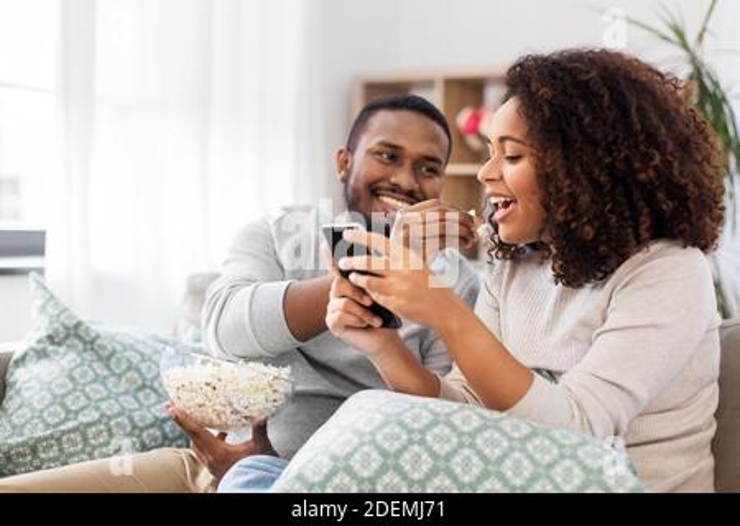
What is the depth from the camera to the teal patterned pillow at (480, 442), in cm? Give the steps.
Opposite edges: (270, 489), (644, 489)
Actual size across the view ≈ 37.7 cm
Size in pixels = 644 - 270 = 374 px
Focal length ≈ 1000 px
Depth = focal length × actual size / size in pixels = 1000 × 37.7 / 374 = 100.8 cm
